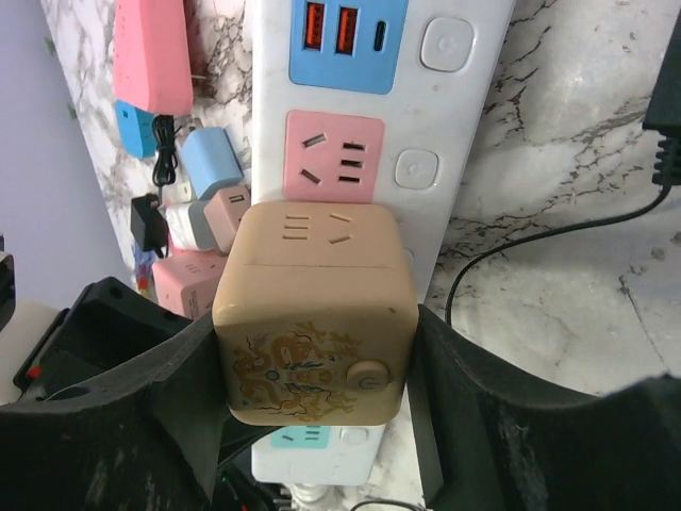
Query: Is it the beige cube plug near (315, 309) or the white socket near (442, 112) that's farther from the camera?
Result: The white socket
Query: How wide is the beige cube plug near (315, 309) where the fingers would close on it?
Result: 5.5 centimetres
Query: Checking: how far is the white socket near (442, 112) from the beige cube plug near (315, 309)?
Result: 8.0 centimetres
